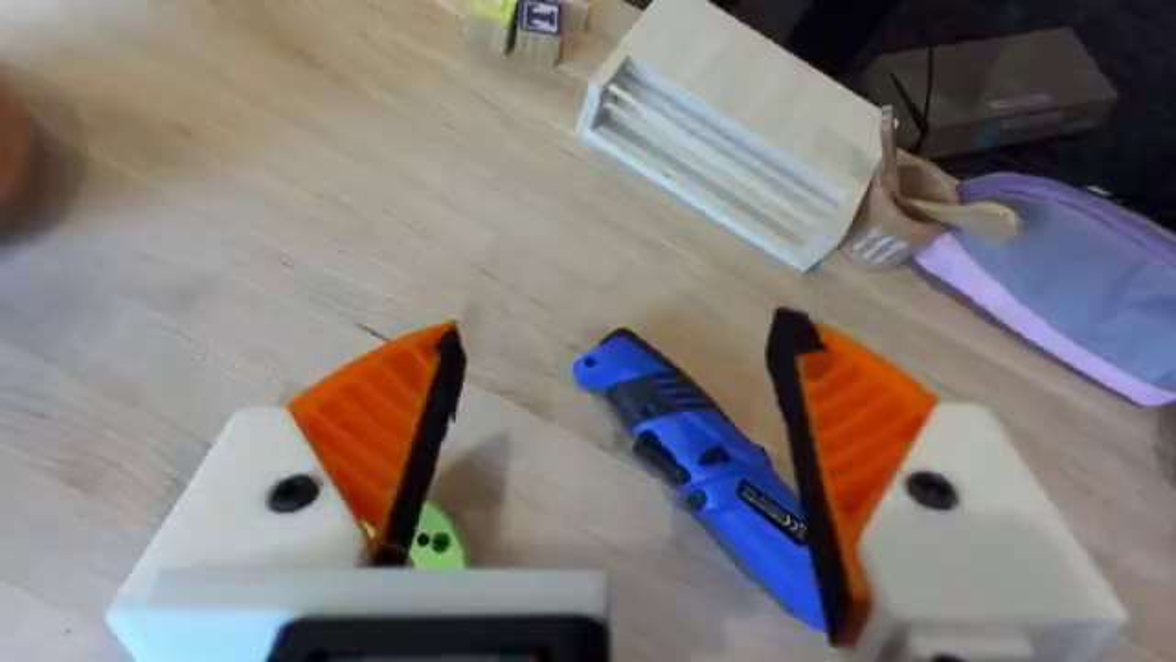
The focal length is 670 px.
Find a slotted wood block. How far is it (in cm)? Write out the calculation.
Location: (735, 127)
Opposite edges: (614, 52), (861, 204)
Span in pixels = √((861 - 614)² + (204 - 52)²) = 290 px
Actual span ≈ 18.4 cm
Depth = focal length · actual span / span in pixels = 670 · 18.4 / 290 = 42.5 cm
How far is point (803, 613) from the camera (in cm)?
34.6
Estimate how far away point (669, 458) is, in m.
0.364
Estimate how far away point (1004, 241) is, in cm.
43.1
